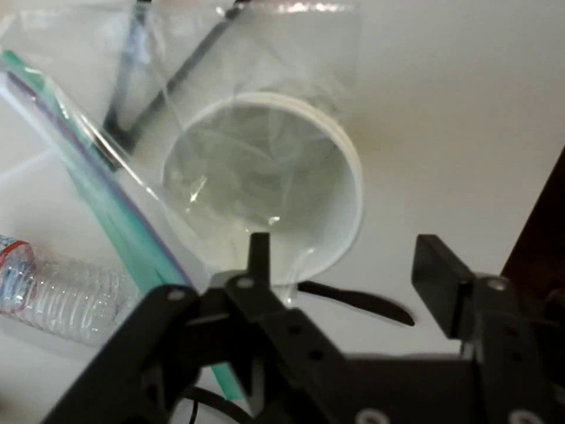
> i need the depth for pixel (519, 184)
29.2 centimetres.
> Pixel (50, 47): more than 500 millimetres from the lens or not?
nope
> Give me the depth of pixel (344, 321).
Roughly 36.7 centimetres from the viewpoint.
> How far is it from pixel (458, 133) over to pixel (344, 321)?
That's roughly 17.6 centimetres.
